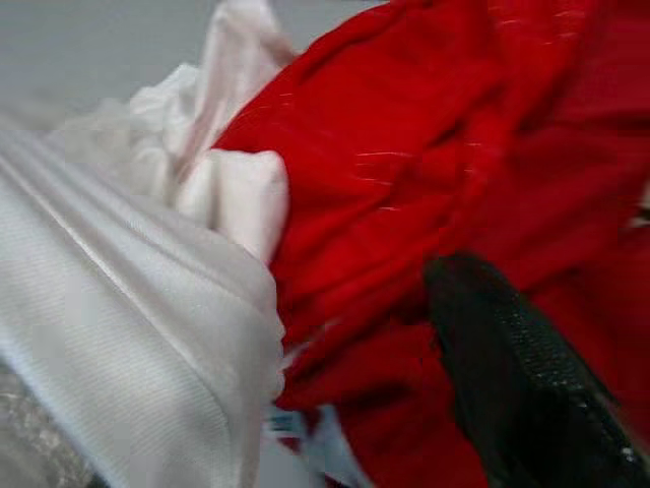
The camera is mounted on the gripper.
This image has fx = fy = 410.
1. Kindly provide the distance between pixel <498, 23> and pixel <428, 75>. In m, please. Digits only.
0.042
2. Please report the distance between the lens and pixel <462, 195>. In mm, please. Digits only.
162
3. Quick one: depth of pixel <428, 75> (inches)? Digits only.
8.0
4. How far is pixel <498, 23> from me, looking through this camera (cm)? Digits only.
20.1
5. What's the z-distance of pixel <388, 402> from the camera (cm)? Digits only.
15.3
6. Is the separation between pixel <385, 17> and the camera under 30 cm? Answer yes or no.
Yes.
